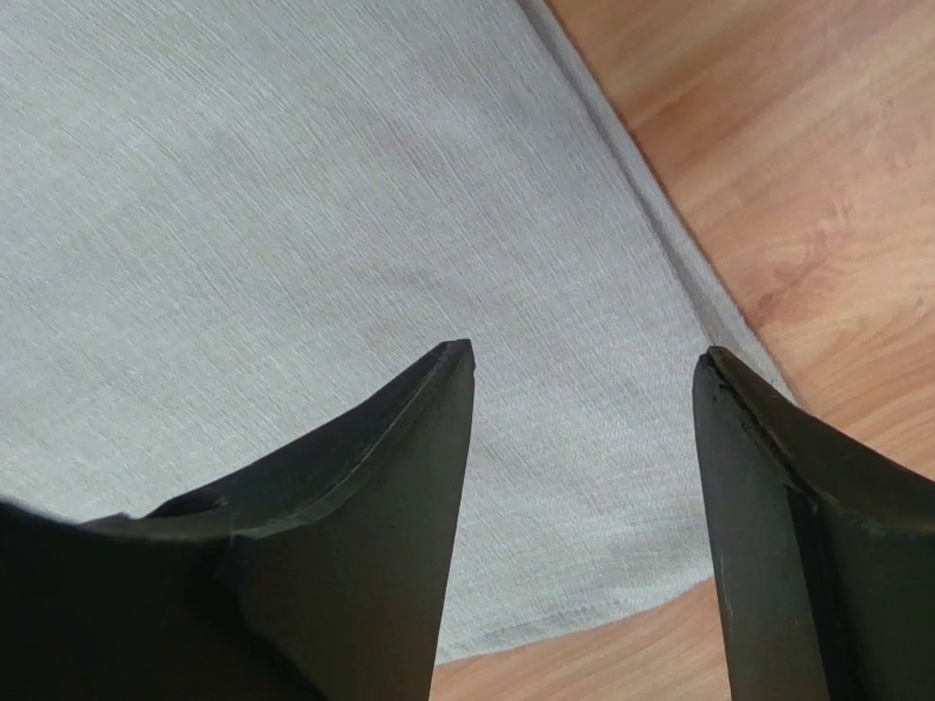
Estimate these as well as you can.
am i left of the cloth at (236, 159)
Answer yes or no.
no

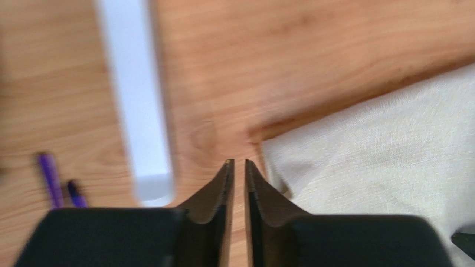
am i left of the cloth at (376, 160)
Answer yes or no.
yes

